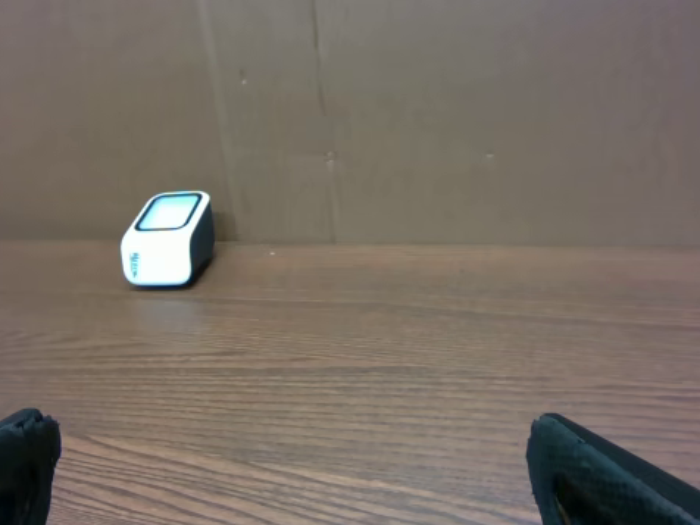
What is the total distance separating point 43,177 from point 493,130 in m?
0.682

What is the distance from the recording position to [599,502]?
7.9cm

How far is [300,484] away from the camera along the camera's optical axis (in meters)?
0.305

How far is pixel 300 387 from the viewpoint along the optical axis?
39.1 centimetres

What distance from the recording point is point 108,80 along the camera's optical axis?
24.74 inches

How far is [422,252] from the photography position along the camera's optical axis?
611 millimetres

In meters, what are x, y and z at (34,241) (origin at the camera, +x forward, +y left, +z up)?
(0.755, 0.534, 0.035)

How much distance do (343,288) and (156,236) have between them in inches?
9.06

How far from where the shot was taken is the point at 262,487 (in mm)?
304

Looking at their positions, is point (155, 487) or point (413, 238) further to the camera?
point (413, 238)

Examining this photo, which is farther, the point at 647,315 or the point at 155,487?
the point at 647,315

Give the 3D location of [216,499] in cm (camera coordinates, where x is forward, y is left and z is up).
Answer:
(29.6, 8.5, -15.1)

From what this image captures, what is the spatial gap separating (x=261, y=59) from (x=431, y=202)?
0.896ft

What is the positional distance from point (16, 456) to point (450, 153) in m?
0.555

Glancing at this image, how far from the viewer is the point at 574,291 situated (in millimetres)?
500

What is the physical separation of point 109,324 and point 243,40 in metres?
0.370

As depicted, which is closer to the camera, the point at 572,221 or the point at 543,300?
the point at 543,300

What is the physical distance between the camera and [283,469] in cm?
31.6

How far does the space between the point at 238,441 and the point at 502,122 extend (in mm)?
435

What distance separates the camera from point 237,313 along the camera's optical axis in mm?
503

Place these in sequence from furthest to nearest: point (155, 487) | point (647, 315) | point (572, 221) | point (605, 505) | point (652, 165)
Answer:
1. point (572, 221)
2. point (652, 165)
3. point (647, 315)
4. point (155, 487)
5. point (605, 505)

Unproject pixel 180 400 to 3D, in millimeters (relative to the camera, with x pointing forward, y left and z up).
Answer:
(382, 141, -114)

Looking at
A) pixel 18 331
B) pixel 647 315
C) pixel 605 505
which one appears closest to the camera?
pixel 605 505
